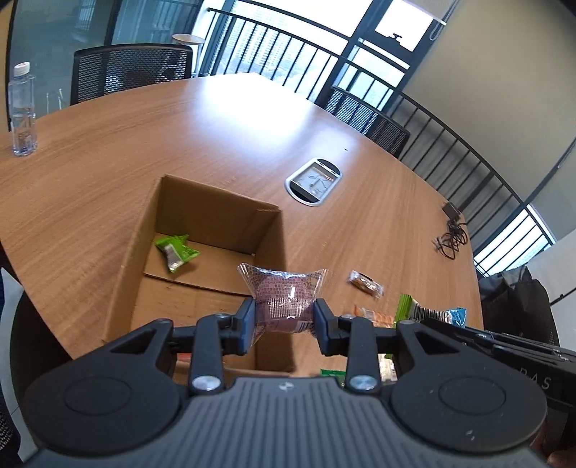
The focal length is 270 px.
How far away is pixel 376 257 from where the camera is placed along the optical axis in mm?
536

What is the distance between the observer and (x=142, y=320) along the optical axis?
26.0cm

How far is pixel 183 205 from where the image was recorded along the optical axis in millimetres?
314

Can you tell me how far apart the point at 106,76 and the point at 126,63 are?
81 mm

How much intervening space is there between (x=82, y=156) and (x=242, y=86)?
0.72m

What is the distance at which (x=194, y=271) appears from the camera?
331 millimetres

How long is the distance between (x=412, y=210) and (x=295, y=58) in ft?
5.39

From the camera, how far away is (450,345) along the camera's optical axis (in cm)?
7.1

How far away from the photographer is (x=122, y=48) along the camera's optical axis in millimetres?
580

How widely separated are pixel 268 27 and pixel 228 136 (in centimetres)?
175.8

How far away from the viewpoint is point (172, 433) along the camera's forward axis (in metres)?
0.04

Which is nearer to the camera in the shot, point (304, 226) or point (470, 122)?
point (304, 226)

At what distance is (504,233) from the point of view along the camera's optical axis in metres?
1.62

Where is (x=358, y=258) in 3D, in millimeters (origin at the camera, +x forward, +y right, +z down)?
(509, 142, 32)

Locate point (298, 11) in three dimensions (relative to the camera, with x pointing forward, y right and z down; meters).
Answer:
(1.625, 0.111, -1.915)

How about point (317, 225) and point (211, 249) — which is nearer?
point (211, 249)

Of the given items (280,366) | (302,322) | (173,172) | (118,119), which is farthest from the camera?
(118,119)

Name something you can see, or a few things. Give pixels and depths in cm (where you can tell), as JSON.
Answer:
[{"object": "water bottle", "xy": [22, 112]}, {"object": "metal cable hatch", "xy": [313, 182]}, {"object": "purple-pink snack packet", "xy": [284, 299], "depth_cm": 14.6}, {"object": "open cardboard box", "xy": [144, 230]}, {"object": "wooden table", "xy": [234, 137], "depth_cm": 61.6}, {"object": "green snack packet", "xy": [176, 252], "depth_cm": 30.6}]
